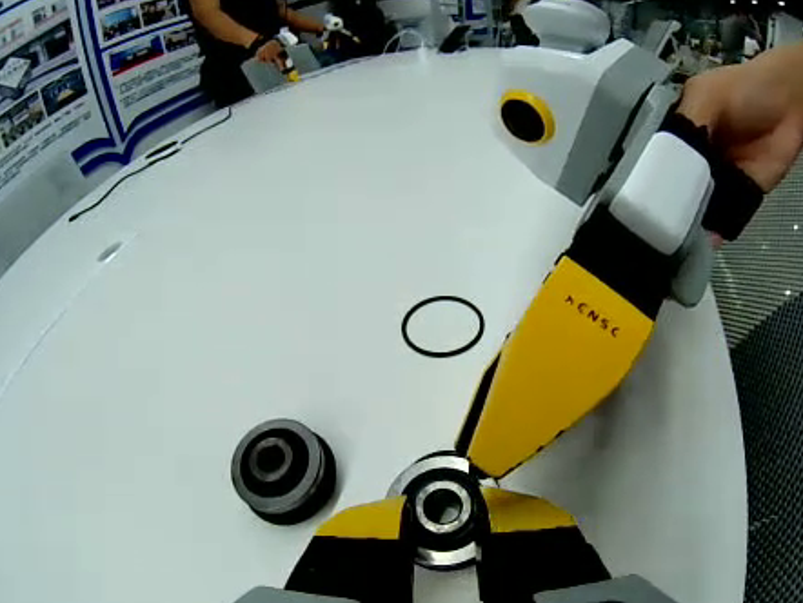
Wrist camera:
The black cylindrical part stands 2.2 cm high.
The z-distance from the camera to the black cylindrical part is 13.1 cm.
